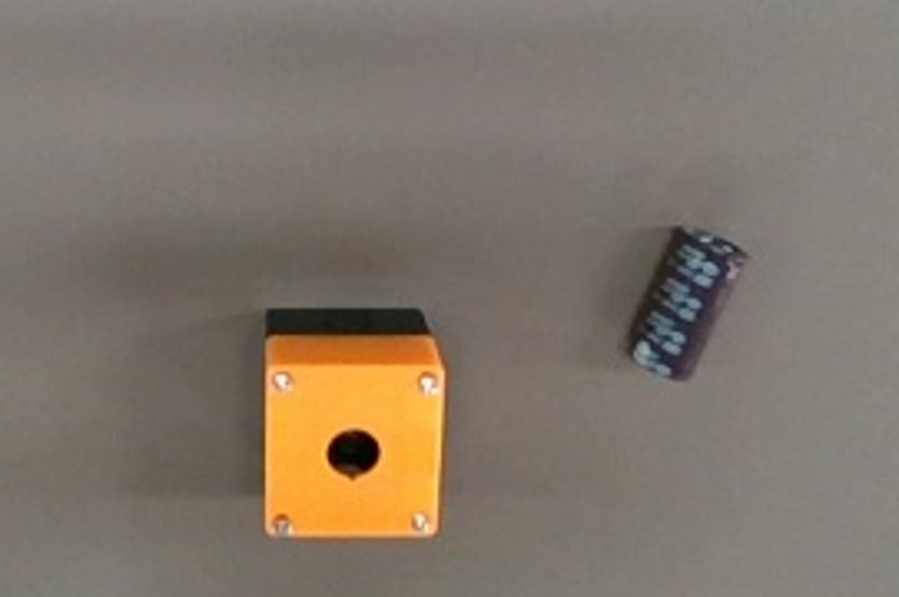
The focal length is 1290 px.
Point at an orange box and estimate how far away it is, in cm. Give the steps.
Pixel: (353, 376)
Edges: (354, 310), (354, 535)
Apparent size = 535 - 310 = 225 px
Real size ~ 9.6 cm
Depth = focal length * real size / apparent size = 1290 * 9.6 / 225 = 55.0 cm
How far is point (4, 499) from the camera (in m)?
0.60
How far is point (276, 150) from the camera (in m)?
0.55
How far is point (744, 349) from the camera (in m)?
0.58
